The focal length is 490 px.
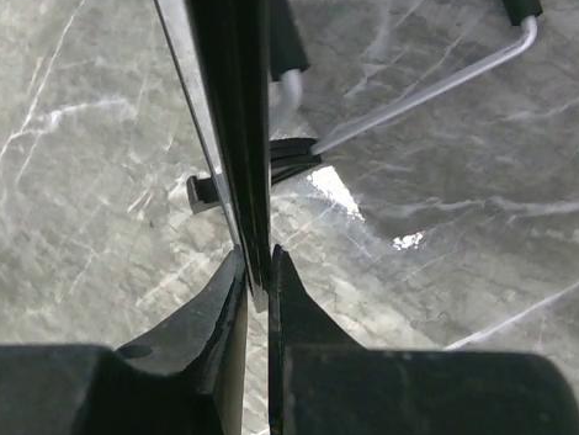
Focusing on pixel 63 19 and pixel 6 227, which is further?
pixel 6 227

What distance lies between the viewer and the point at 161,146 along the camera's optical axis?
0.286 metres

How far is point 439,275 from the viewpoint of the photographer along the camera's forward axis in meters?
0.206

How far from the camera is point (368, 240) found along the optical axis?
221mm

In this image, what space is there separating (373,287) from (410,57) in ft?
0.334

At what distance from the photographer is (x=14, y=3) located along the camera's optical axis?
1.160ft

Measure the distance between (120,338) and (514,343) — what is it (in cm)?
25.5

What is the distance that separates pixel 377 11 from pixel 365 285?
121 mm

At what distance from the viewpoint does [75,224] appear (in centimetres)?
34.8

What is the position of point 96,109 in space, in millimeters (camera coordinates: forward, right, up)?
(316, -129, 72)

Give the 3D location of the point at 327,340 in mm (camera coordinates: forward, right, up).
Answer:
(80, 6, -20)

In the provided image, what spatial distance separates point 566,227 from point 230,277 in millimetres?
130

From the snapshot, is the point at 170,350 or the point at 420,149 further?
the point at 420,149

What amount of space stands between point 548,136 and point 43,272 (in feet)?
1.195

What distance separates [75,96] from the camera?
0.327 metres

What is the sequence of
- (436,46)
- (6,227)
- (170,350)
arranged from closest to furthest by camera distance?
1. (170,350)
2. (436,46)
3. (6,227)

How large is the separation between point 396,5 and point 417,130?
0.171 feet

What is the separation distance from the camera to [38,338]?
402 mm

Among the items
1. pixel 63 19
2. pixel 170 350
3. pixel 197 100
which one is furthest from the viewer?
pixel 63 19

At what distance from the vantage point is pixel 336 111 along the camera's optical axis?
0.220m

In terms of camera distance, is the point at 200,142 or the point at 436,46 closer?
the point at 436,46

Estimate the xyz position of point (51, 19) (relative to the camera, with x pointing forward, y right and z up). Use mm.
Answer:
(331, -168, 140)

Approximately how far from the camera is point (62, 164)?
1.137 ft
